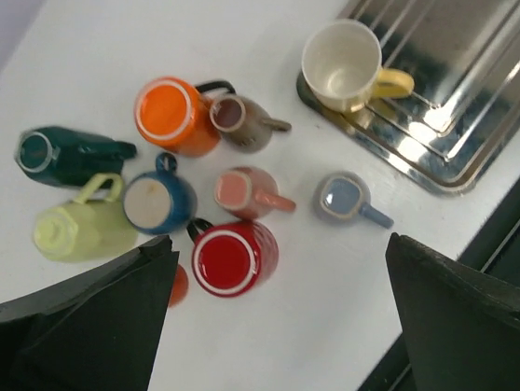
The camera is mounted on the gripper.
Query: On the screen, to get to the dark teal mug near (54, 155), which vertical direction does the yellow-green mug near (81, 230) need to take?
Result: up
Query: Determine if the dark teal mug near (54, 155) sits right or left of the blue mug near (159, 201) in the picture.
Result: left
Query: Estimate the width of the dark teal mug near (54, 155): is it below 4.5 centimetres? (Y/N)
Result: N
